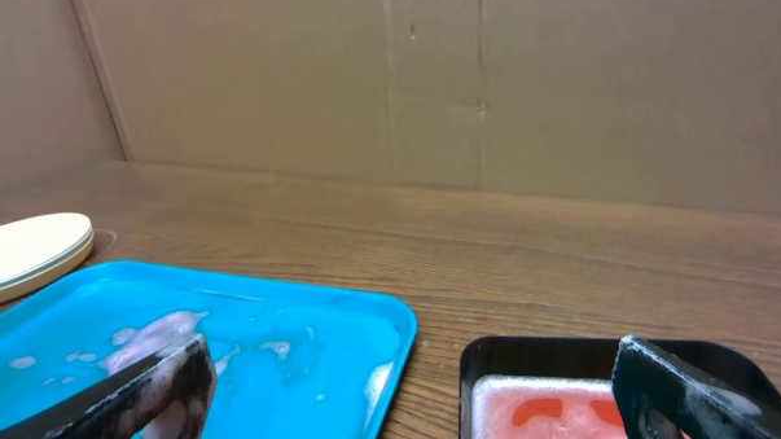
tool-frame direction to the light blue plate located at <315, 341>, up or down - down
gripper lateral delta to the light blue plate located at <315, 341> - 8.5 centimeters to the left
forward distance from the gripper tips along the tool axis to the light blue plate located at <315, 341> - 21.3 centimeters
